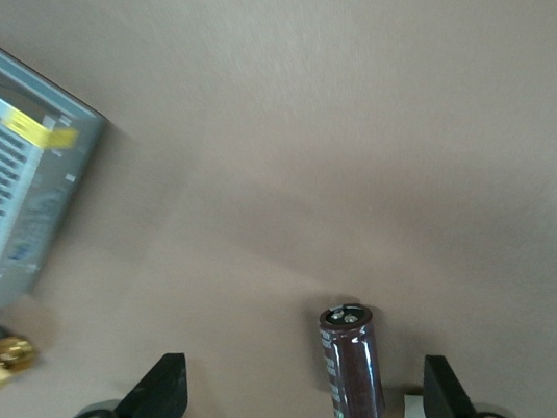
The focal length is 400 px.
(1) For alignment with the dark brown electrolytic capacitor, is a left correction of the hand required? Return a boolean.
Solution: False
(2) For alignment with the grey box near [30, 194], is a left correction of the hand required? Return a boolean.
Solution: True
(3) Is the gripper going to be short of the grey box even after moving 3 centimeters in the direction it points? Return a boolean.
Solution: True
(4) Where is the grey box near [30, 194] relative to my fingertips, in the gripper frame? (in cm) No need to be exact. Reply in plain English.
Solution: Move the gripper 14 centimeters to the left, 7 centimeters up and 4 centimeters forward.
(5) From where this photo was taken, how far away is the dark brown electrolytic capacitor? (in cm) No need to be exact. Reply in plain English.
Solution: 21 centimeters, roughly.
